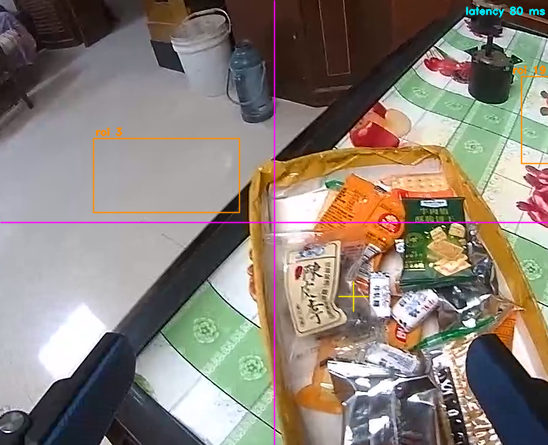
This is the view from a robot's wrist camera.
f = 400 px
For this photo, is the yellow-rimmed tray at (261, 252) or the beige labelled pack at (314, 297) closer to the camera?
The beige labelled pack.
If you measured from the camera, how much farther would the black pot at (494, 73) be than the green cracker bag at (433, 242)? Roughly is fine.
14 cm.
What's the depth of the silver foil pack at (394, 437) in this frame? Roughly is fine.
20 cm.
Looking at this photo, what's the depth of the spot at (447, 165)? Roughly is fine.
34 cm.
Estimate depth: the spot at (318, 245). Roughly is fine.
28 cm.
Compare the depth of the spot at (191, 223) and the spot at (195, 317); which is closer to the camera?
The spot at (195, 317).
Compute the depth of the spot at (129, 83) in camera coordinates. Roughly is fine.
236 cm.
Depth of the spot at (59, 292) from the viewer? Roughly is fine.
137 cm.
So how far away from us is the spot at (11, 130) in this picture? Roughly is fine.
240 cm.
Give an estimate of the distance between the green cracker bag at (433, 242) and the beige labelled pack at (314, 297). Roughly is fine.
9 cm.
